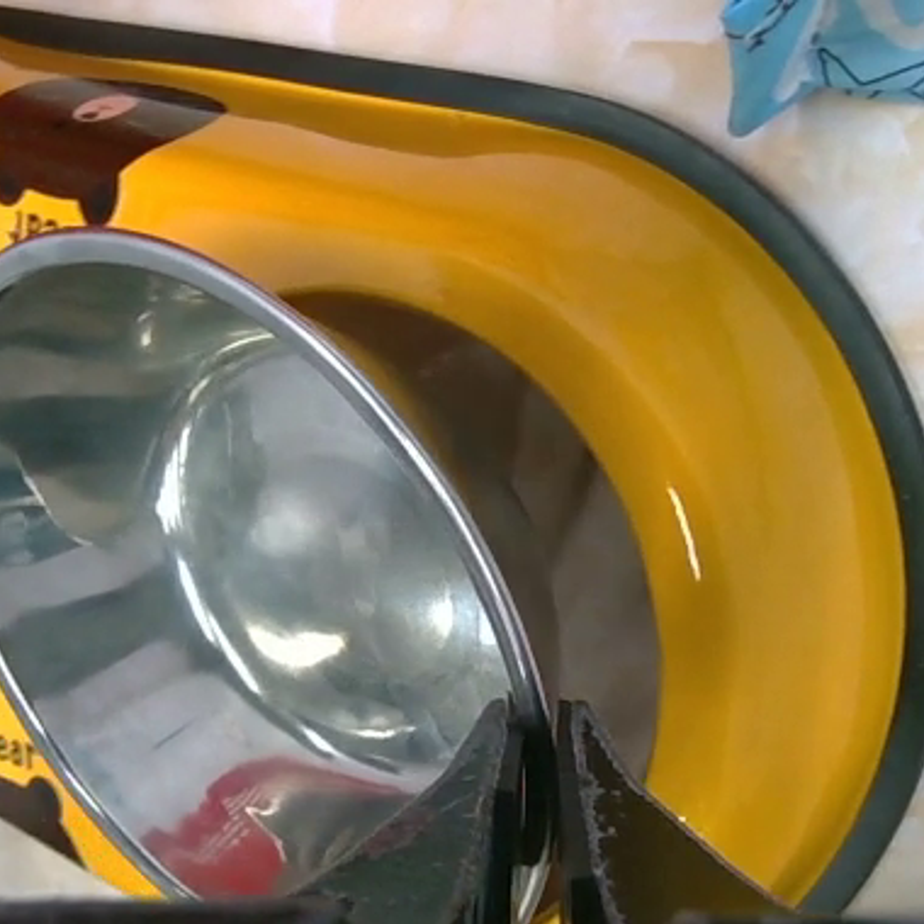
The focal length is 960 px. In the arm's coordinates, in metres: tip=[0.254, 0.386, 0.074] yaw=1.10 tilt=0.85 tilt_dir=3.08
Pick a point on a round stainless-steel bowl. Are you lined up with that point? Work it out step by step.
Round stainless-steel bowl: at (254, 594)
Spot straight below the gripper: (660, 659)
Gap right in the image: about -0.086 m
Gap up in the image: about 0.011 m
Image right, in the arm's axes = (cos(yaw), sin(yaw)) = (cos(1.10), sin(1.10)) = (0.454, 0.891)
Image up, in the arm's axes = (-sin(yaw), cos(yaw)) = (-0.891, 0.454)
Move = gap right * image right + gap up * image up = -0.086 * (0.454, 0.891) + 0.011 * (-0.891, 0.454) = (-0.049, -0.072) m
Target = tip + move = (0.254, 0.386) + (-0.049, -0.072) = (0.205, 0.314) m
Distance to move = sqrt((-0.049)^2 + (-0.072)^2) = 0.087 m
Lined up (within 0.02 m)? 0.087 >= 0.02, so no
